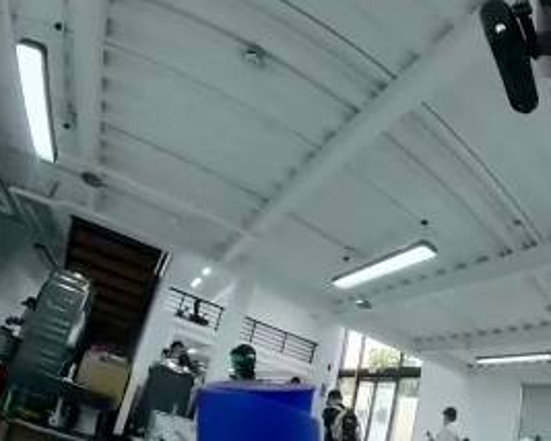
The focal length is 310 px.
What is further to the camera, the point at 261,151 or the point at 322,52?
the point at 261,151

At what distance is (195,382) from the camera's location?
134.38 inches

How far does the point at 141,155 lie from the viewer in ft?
9.032

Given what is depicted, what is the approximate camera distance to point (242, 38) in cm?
175.2

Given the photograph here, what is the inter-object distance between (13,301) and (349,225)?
5987mm

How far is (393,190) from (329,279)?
181.3cm

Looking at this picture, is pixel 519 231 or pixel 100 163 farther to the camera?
pixel 100 163

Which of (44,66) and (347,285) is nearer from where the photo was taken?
(44,66)

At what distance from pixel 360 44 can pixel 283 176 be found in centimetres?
122.6

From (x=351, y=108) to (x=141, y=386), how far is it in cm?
355.8

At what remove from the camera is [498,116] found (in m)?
1.687

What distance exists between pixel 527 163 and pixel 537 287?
71.21 inches

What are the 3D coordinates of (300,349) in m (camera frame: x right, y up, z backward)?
(0.454, -2.205, -5.054)

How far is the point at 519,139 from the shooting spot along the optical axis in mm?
1741

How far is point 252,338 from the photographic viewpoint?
478.9 cm

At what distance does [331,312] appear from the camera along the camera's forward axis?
430.7cm

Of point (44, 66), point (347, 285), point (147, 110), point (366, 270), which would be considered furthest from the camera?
point (347, 285)

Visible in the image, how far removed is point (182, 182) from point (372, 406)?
480.4 centimetres

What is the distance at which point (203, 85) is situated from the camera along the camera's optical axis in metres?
2.066

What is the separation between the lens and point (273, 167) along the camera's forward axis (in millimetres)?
2588

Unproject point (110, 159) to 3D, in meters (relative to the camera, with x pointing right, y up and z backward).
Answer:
(-1.563, 0.650, -2.865)

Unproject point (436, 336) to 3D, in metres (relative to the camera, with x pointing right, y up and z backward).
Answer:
(2.640, -1.748, -4.499)

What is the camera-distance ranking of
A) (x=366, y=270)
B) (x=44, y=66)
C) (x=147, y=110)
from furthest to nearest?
(x=366, y=270), (x=147, y=110), (x=44, y=66)
